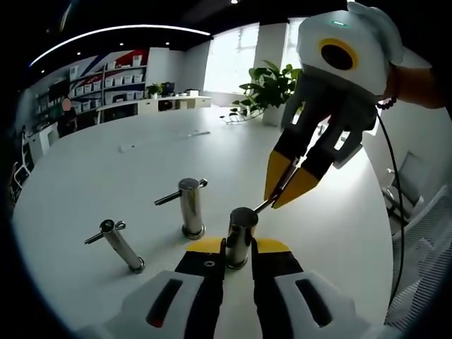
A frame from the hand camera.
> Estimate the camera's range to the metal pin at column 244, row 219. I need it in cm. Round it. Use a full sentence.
In this image, the depth of the metal pin at column 244, row 219 is roughly 10 cm.
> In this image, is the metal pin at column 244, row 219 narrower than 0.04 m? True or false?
True.
